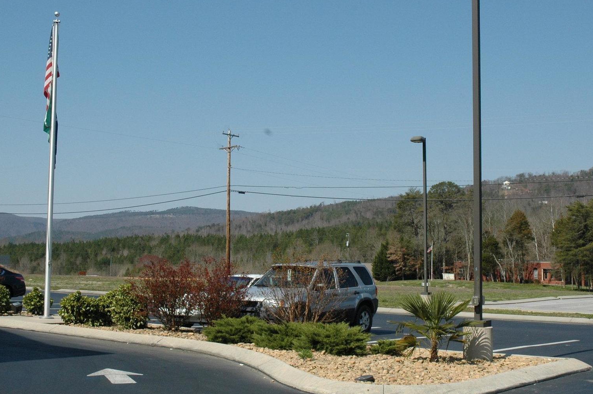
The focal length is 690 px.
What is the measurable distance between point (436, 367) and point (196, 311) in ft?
20.6

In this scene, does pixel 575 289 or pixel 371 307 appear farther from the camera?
pixel 575 289

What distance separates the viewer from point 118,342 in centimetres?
1464

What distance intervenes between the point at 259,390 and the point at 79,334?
728cm

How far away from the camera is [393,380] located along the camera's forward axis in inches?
394

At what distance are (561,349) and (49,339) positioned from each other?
1096 centimetres

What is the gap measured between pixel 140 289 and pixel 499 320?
1352 cm

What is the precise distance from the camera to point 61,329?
16343mm

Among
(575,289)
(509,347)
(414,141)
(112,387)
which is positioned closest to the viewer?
(112,387)

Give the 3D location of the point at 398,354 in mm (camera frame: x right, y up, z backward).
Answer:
(1757, -2705, -11981)

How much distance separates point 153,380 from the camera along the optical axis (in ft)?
33.8

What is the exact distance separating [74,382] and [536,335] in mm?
12347

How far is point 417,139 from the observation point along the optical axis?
30213 millimetres

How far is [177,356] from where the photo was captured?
1277 centimetres

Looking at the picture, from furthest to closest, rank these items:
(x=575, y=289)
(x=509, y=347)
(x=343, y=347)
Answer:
(x=575, y=289) → (x=509, y=347) → (x=343, y=347)

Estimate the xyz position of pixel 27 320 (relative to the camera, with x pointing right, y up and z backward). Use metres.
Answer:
(-7.00, -3.21, -18.05)

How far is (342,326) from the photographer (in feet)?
41.0

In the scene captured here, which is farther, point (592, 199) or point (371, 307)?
point (592, 199)

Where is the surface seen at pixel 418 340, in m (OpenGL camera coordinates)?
(2.13, -2.51, -12.22)

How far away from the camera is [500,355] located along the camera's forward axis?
40.5 ft

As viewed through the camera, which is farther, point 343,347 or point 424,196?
point 424,196

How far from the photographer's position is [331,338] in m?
12.2

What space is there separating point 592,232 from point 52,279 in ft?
183
